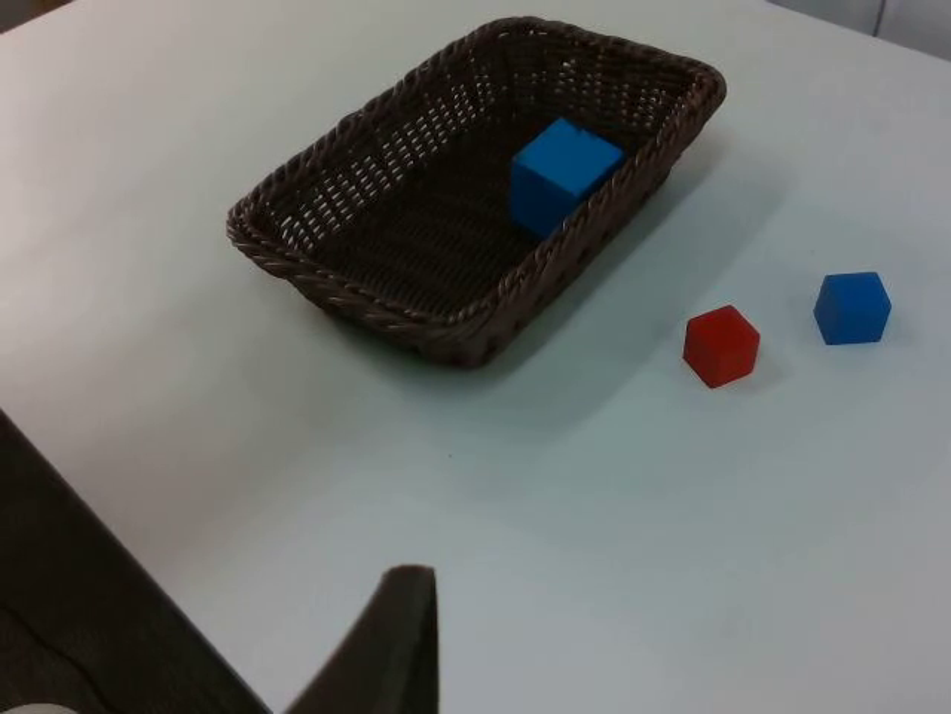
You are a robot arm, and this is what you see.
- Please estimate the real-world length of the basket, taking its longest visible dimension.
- 277 millimeters.
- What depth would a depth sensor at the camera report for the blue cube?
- 535 millimeters.
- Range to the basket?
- 471 millimeters.
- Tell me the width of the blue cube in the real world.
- 72 millimeters.
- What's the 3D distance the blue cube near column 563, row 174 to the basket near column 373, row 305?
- 148 millimeters.
